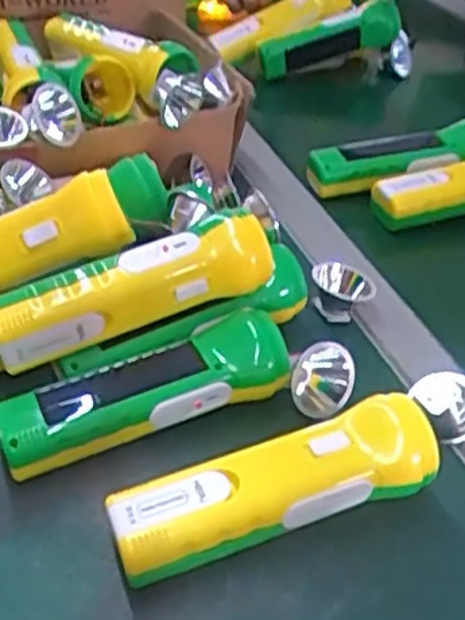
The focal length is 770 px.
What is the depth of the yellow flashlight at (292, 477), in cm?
38.1
